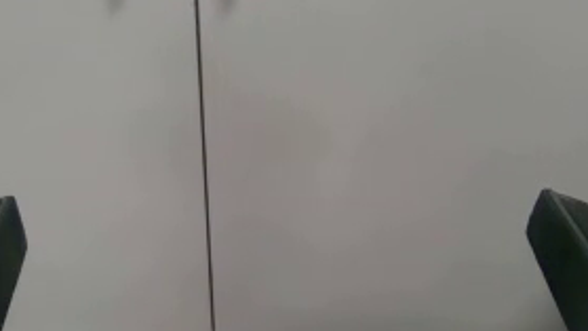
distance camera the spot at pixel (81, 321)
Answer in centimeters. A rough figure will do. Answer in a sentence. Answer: Looking through the camera, the spot at pixel (81, 321) is about 70 cm away.
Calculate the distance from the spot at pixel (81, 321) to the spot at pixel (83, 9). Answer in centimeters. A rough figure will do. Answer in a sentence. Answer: The real-world distance between the spot at pixel (81, 321) and the spot at pixel (83, 9) is approximately 35 cm.
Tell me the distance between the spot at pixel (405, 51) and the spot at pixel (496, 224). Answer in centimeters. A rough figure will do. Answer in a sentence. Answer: The vector from the spot at pixel (405, 51) to the spot at pixel (496, 224) has a length of 20 cm.
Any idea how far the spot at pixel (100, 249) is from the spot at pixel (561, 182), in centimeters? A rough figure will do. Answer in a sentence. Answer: The actual distance between the spot at pixel (100, 249) and the spot at pixel (561, 182) is close to 42 cm.
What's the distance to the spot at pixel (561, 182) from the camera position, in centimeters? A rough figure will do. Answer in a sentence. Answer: The distance between the lens and the spot at pixel (561, 182) is 62 cm.
